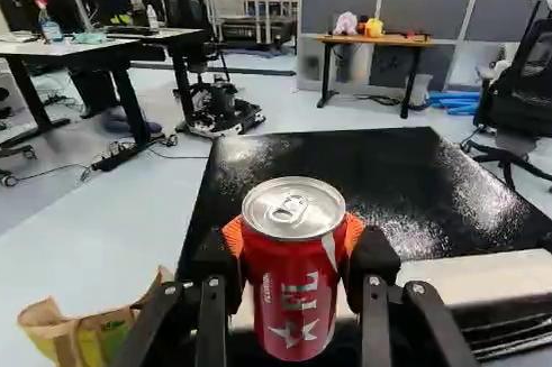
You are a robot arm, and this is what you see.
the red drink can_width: 47 millimeters
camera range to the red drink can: 135 millimeters
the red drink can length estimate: 116 millimeters
